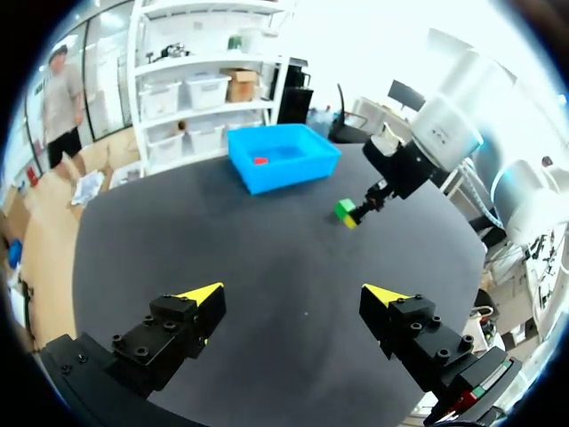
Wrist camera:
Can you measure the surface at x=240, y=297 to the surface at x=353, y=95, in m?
2.924 metres
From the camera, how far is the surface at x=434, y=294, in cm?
29.2 centimetres
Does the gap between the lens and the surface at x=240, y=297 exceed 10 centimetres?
yes
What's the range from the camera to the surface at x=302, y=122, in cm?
173.7 centimetres
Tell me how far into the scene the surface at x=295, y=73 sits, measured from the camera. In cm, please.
140.1 centimetres
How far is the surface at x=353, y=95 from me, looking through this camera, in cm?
223.3 centimetres
